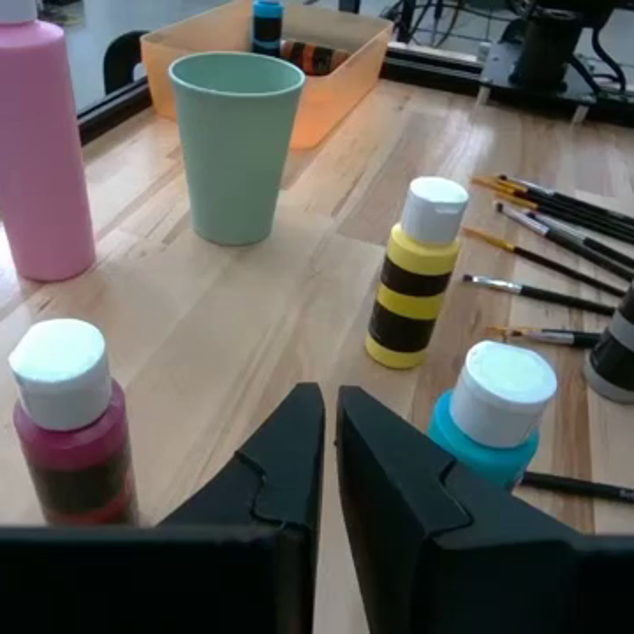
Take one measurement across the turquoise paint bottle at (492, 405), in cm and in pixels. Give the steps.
True size ≈ 2.8 cm
Opposite edges: (457, 386), (537, 430)
Size in the image = √((537 - 457)² + (430 - 386)²) = 91 px
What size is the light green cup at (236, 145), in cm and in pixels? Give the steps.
True size ≈ 12.5 cm
Opposite edges: (236, 53), (236, 243)
Size in the image = 243 - 53 = 190 px
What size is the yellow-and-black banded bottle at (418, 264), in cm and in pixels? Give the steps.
True size ≈ 10.2 cm
Opposite edges: (393, 368), (440, 178)
Size in the image = √((440 - 393)² + (368 - 178)²) = 196 px
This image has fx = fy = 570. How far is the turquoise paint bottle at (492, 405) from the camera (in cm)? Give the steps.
Distance from the camera = focal length × true size / size in the image = 570 × 2.8 / 91 = 17.5 cm
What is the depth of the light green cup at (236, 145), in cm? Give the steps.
Distance from the camera = focal length × true size / size in the image = 570 × 12.5 / 190 = 37.5 cm
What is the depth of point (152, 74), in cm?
55.6
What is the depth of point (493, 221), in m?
0.462
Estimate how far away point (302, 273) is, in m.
0.365
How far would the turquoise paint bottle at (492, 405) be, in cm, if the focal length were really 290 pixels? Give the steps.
Distance from the camera = focal length × true size / size in the image = 290 × 2.8 / 91 = 8.9 cm
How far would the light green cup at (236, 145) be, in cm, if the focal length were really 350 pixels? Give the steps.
Distance from the camera = focal length × true size / size in the image = 350 × 12.5 / 190 = 23.0 cm
